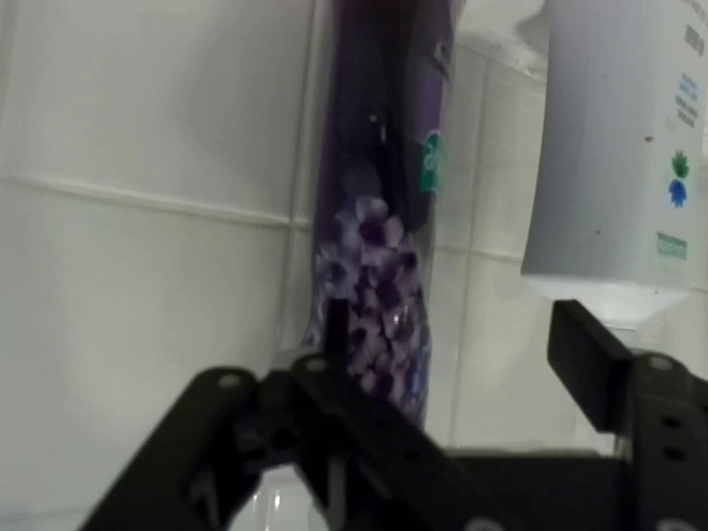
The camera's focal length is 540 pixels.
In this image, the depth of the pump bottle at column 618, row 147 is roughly 0.201 m.
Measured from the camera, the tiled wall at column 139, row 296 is 0.203 m away.
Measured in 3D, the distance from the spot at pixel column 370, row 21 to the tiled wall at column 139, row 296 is 0.127 m.
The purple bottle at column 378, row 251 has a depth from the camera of 0.175 m.
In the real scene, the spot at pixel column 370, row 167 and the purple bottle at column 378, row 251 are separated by 0.027 m, point to point.
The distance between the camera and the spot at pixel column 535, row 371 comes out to 0.336 m.
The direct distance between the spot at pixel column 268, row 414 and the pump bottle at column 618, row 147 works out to 0.163 m.
